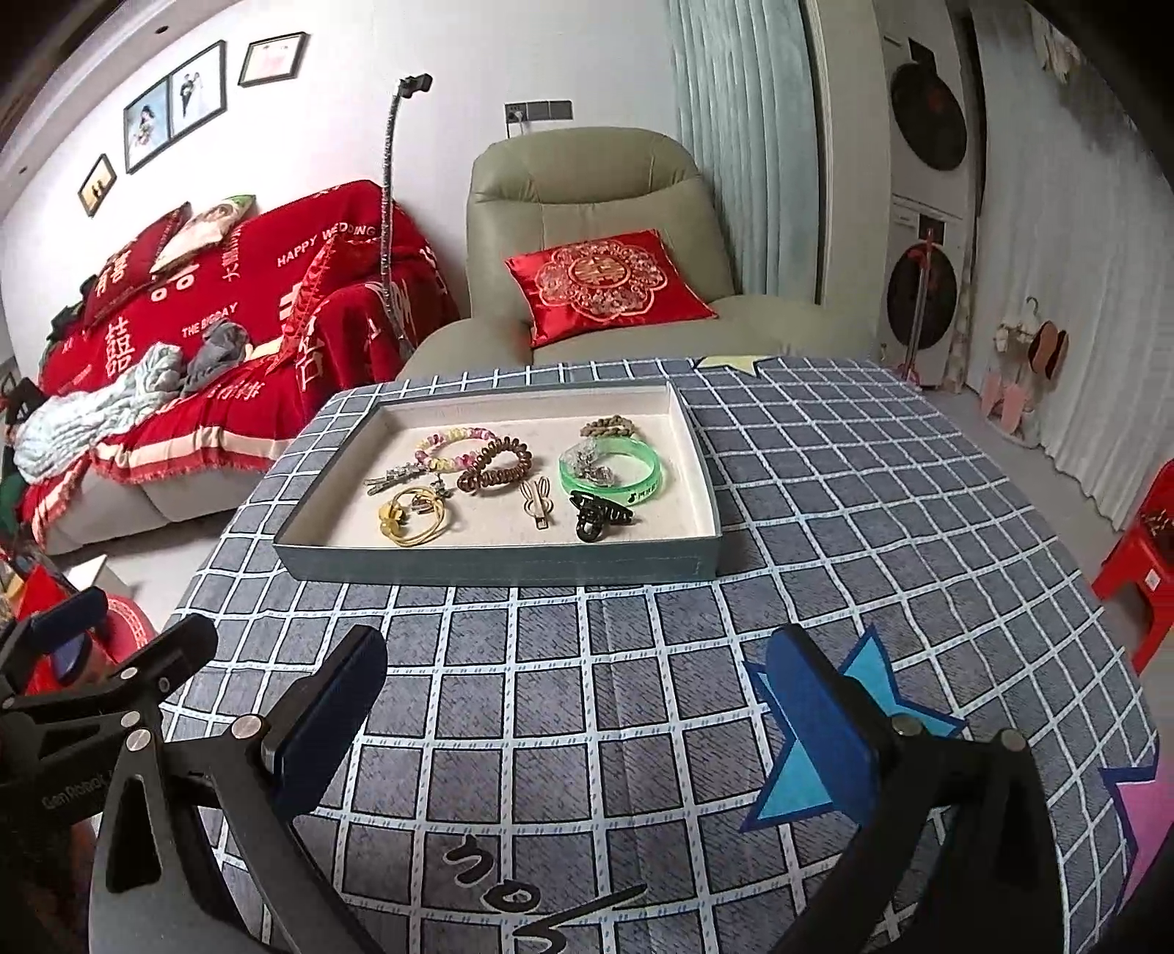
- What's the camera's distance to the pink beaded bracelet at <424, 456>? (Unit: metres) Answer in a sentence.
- I'd estimate 0.355 m.
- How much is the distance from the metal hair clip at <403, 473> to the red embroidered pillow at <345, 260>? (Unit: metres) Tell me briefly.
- Just about 0.922 m.
